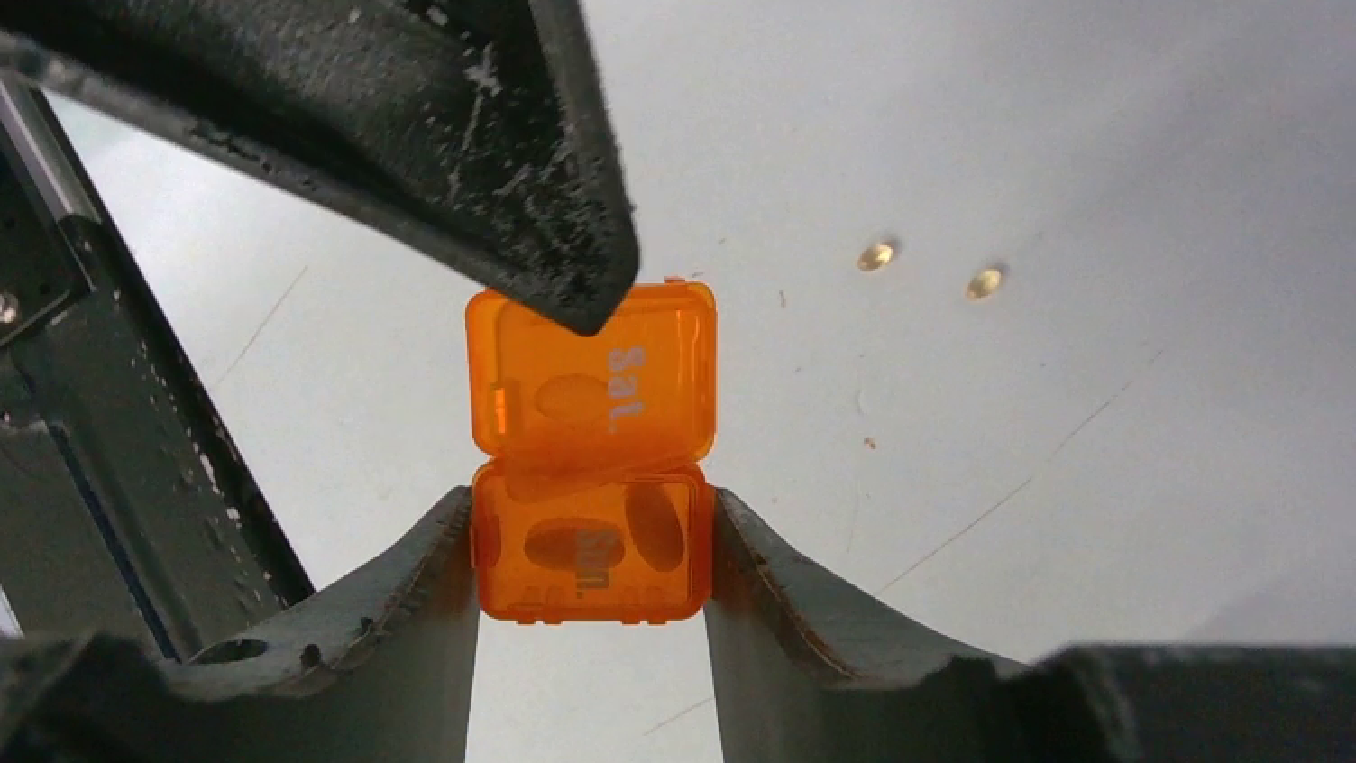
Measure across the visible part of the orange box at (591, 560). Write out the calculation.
Real size ≈ 2.3 cm
Opposite edges: (591, 619), (593, 487)
Size in the image = √((593 − 591)² + (619 − 487)²) = 132 px
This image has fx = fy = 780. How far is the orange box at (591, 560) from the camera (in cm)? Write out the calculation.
Depth = focal length × real size ÷ size in the image = 780 × 2.3 ÷ 132 = 13.6 cm
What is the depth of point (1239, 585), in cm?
29.5
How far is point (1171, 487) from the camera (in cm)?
30.1
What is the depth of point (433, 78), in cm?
7.9
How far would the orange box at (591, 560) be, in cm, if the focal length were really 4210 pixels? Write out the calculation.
Depth = focal length × real size ÷ size in the image = 4210 × 2.3 ÷ 132 = 73.4 cm
